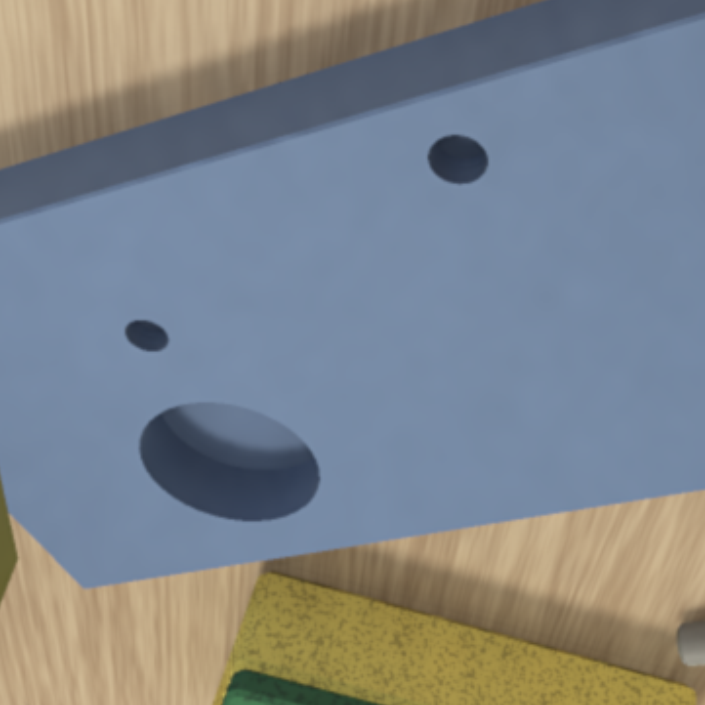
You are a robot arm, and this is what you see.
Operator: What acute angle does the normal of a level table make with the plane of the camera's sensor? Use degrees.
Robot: 43
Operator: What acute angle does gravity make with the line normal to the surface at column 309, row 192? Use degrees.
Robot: 0
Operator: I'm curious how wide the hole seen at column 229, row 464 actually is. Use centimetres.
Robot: 3
